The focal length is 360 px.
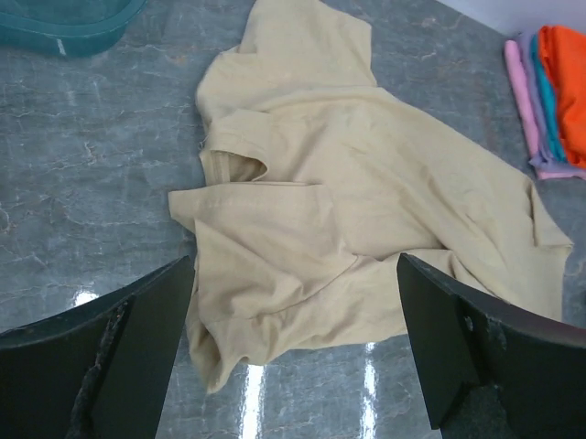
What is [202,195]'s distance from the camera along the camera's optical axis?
35.8 centimetres

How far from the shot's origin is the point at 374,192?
453 millimetres

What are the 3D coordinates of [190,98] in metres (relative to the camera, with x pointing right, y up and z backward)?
(-0.116, 0.132, -0.386)

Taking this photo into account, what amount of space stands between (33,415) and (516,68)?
0.745 meters

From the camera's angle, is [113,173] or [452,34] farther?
[452,34]

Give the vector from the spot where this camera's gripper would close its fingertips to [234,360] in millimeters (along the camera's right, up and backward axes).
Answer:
(-48, -91, -131)

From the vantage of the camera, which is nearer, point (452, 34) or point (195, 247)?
point (195, 247)

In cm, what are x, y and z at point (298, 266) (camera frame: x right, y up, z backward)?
(0.0, -5.0, -39.0)

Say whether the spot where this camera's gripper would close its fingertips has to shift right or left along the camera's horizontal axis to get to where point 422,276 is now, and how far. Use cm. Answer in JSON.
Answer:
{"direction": "right", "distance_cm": 4.4}

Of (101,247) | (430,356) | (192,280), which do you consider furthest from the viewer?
(101,247)

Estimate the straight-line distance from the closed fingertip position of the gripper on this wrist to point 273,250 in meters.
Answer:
0.231

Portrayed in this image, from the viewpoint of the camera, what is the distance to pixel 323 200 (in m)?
0.414

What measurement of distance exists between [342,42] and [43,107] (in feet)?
1.189

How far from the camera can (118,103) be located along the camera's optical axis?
1.164 feet

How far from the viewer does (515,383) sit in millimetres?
69

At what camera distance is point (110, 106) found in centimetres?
35.1

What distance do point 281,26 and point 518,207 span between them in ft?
1.444

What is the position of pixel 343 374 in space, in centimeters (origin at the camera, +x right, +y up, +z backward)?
(4.9, -16.6, -38.6)

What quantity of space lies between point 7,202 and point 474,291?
36.1 centimetres

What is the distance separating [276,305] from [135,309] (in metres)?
0.266

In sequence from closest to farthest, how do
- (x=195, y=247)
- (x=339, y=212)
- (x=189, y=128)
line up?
(x=195, y=247) → (x=189, y=128) → (x=339, y=212)

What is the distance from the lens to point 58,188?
319 mm

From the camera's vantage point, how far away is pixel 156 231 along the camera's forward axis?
13.51 inches

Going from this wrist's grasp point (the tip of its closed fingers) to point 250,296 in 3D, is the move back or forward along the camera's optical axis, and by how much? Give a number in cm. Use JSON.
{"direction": "forward", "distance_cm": 18.7}

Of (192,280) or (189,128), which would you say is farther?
(189,128)

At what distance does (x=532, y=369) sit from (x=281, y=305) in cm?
30.8

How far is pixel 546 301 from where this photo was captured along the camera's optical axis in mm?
533
